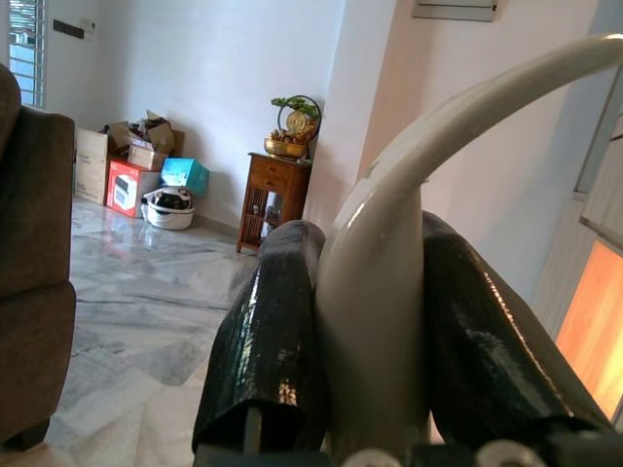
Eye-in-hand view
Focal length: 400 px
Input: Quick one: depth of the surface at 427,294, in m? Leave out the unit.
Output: 0.069
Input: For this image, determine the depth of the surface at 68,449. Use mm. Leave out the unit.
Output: 1031
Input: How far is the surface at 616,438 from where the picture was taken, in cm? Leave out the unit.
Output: 7.0
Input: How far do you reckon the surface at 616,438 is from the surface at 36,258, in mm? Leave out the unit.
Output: 1005
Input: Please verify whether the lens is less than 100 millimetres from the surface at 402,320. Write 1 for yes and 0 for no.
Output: 1
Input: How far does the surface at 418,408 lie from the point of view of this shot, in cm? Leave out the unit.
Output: 6.7
